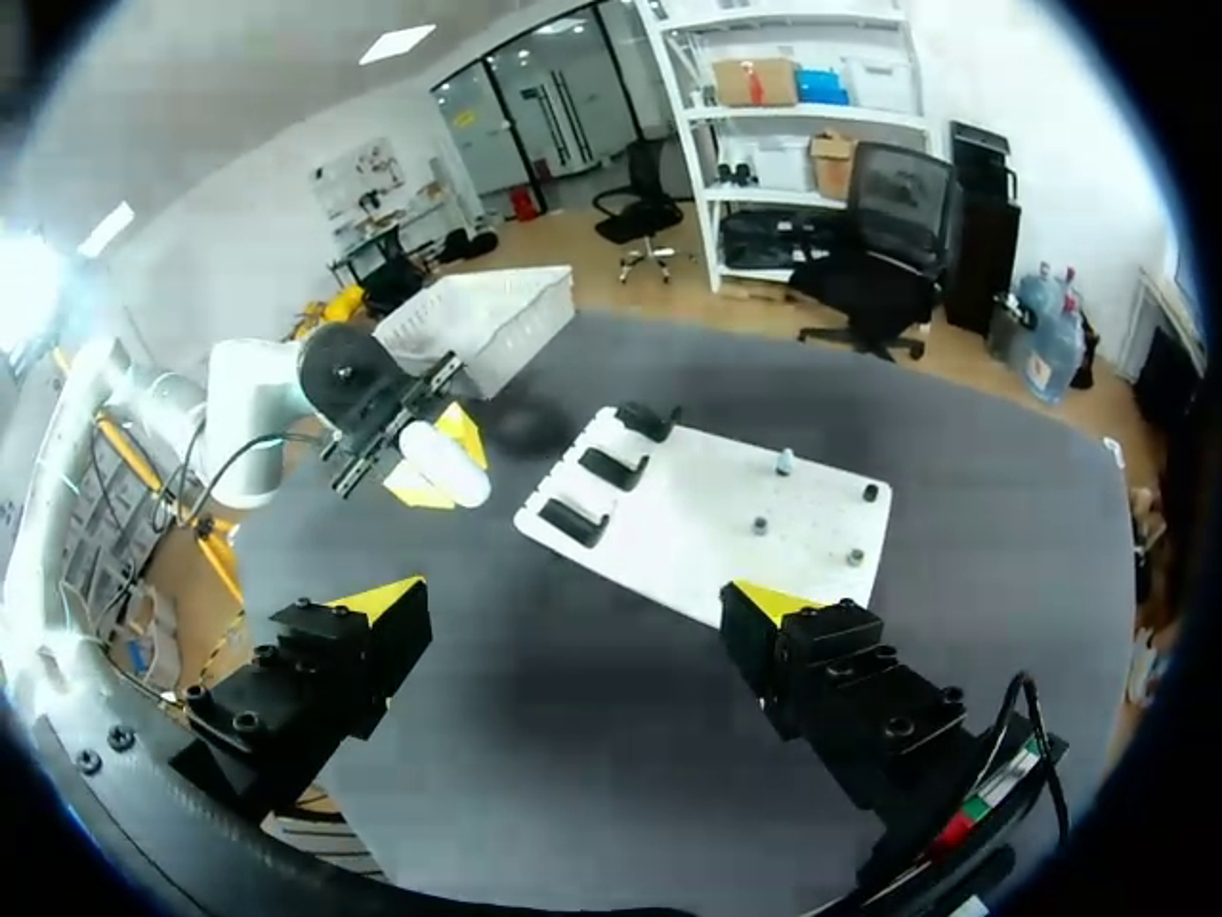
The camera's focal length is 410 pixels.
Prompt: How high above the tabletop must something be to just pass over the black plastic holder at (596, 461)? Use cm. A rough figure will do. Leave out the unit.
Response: 3

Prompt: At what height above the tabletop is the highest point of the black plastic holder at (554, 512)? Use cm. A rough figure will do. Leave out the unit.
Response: 3

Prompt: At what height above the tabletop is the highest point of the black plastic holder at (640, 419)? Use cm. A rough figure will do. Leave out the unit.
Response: 3

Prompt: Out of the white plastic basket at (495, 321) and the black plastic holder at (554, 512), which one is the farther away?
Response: white plastic basket

